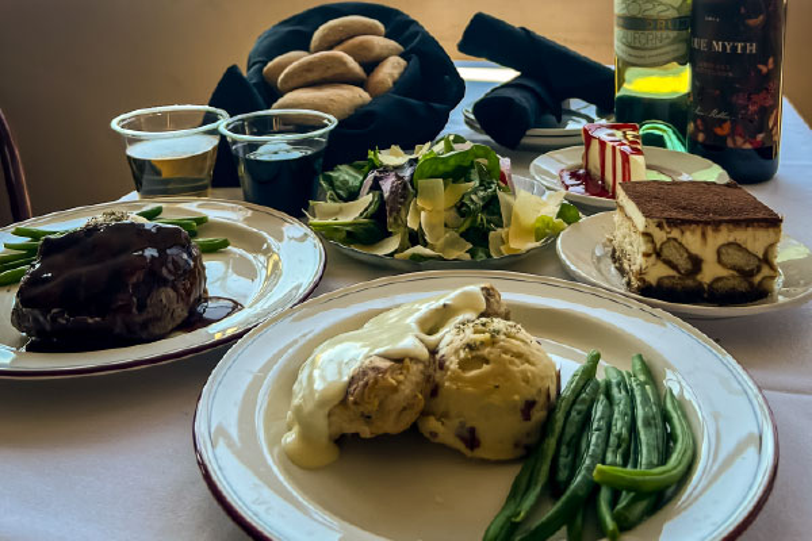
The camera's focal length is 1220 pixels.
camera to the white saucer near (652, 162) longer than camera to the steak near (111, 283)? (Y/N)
Y
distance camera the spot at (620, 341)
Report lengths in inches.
roughly 25.9 in
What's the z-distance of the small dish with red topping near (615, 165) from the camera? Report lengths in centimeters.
roughly 89.1 cm
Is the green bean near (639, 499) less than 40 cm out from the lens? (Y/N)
N
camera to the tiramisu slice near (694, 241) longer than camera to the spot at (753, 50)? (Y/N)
N
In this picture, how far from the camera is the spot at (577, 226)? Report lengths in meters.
roughly 0.793 m
